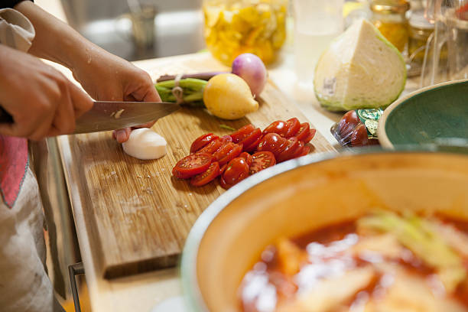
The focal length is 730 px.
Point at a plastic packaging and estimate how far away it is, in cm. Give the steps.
Pixel: (358, 128)
Endpoints: (335, 137), (382, 112)
Size in the image = √((382 − 335)² + (137 − 112)²) = 53 px
Real size ≈ 7.2 cm
Depth = focal length × real size ÷ size in the image = 730 × 7.2 ÷ 53 = 99.2 cm
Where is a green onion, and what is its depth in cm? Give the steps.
Pixel: (187, 91)
Endpoints: (156, 89), (203, 92)
Size in the image = √((203 − 156)² + (92 − 89)²) = 47 px
Real size ≈ 7.3 cm
Depth = focal length × real size ÷ size in the image = 730 × 7.3 ÷ 47 = 113.4 cm
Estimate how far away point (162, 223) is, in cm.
86.2
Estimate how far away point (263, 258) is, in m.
0.687
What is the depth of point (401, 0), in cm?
117.2
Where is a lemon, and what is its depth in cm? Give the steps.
Pixel: (229, 97)
Endpoints: (205, 86), (258, 108)
Size in the image = √((258 − 205)² + (108 − 86)²) = 57 px
Real size ≈ 8.5 cm
Depth = focal length × real size ÷ size in the image = 730 × 8.5 ÷ 57 = 108.9 cm
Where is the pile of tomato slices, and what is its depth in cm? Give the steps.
Pixel: (244, 153)
Endpoints: (172, 173), (314, 131)
Size in the image = √((314 − 172)² + (173 − 131)²) = 148 px
Real size ≈ 19.4 cm
Depth = focal length × real size ÷ size in the image = 730 × 19.4 ÷ 148 = 95.7 cm
